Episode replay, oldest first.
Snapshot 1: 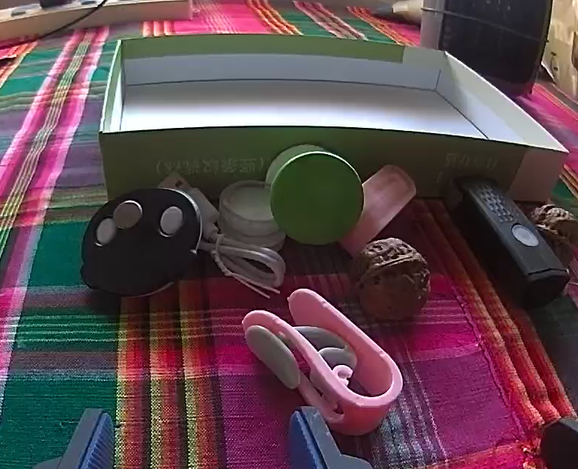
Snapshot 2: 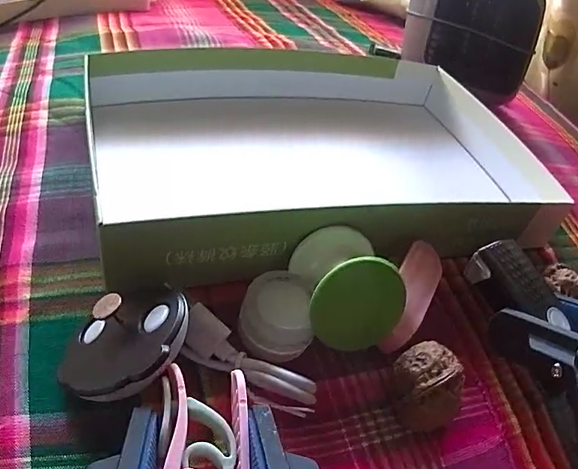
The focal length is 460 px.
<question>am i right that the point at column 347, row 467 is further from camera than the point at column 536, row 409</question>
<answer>no</answer>
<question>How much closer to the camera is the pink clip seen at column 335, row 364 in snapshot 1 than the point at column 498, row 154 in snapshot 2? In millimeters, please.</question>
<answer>144</answer>
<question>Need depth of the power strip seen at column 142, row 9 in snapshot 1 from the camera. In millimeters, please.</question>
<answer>430</answer>
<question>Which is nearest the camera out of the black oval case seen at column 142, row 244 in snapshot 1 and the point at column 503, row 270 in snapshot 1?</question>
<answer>black oval case seen at column 142, row 244 in snapshot 1</answer>
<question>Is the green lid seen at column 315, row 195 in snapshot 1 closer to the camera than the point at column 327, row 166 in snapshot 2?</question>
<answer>yes</answer>
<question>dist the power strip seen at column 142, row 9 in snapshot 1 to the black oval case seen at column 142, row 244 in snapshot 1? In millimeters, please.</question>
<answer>384</answer>
